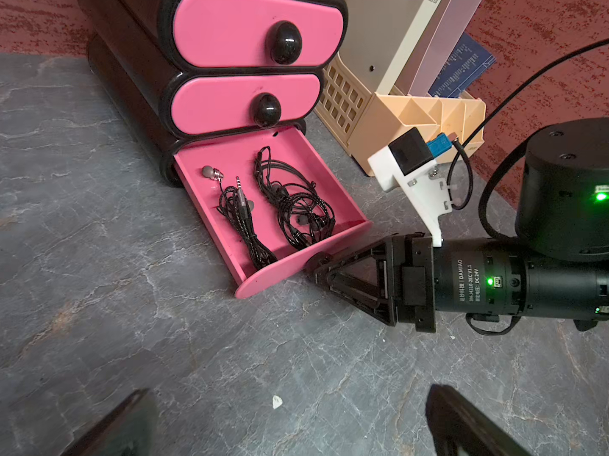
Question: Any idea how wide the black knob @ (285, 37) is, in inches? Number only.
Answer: 1.1

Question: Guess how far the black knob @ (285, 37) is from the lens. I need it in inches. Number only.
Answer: 9.1

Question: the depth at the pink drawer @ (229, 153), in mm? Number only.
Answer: 350

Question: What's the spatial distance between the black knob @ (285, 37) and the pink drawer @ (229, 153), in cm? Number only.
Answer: 14.9

